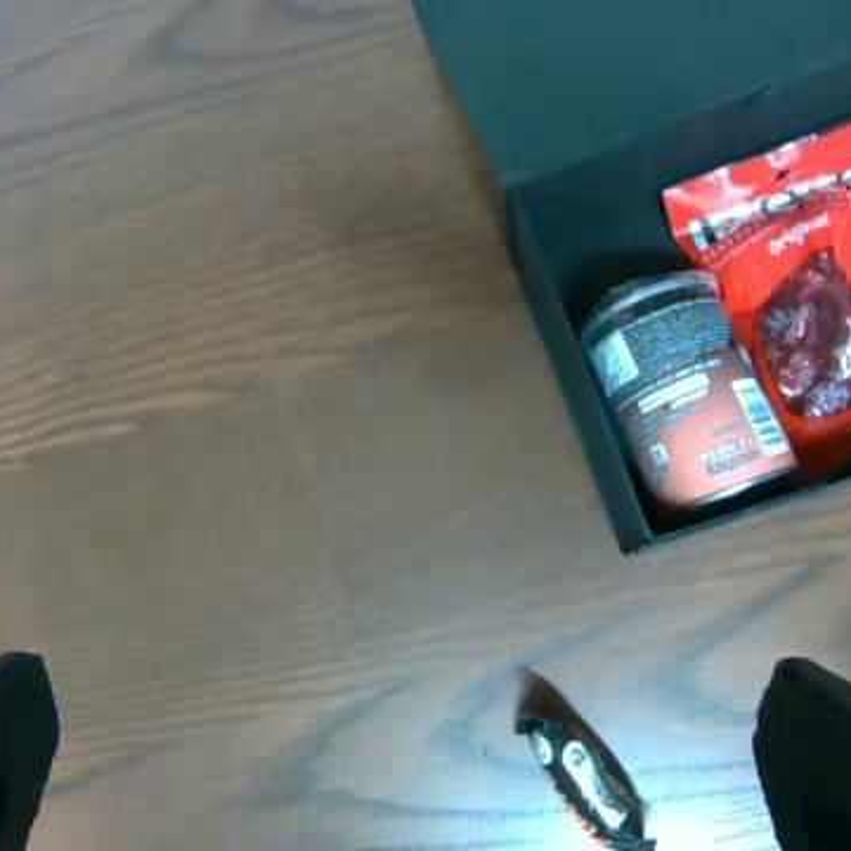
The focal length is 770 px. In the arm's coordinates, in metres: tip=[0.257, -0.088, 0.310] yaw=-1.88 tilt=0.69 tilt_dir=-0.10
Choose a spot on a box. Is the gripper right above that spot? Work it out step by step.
Box: at (625, 93)
Where the gripper would land: (499, 622)
Error right in the picture ≈ 0.069 m
Error up in the picture ≈ 0.253 m
Picture right, in the arm's axes = (cos(yaw), sin(yaw)) = (cos(-1.88), sin(-1.88)) = (-0.304, -0.953)
Picture up, in the arm's axes = (-sin(yaw), cos(yaw)) = (0.953, -0.304)
Move = error right × picture right + error up × picture up = 0.069 × (-0.304, -0.953) + 0.253 × (0.953, -0.304) = (0.220, -0.143) m
Goal = tip + move = (0.257, -0.088) + (0.220, -0.143) = (0.477, -0.231) m
Distance to move = √(0.220² + (-0.143)²) = 0.262 m
Lined up (within 0.02 m)? 0.262 ≥ 0.02, so no
